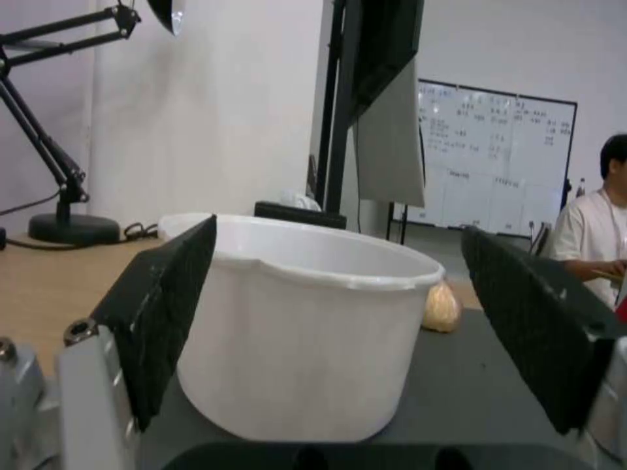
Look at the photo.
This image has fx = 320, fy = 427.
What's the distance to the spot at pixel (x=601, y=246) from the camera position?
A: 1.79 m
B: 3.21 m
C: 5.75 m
A
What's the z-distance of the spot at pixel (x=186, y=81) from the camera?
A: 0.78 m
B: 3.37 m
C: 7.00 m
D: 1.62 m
A
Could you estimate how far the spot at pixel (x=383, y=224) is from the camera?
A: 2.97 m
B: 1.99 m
A
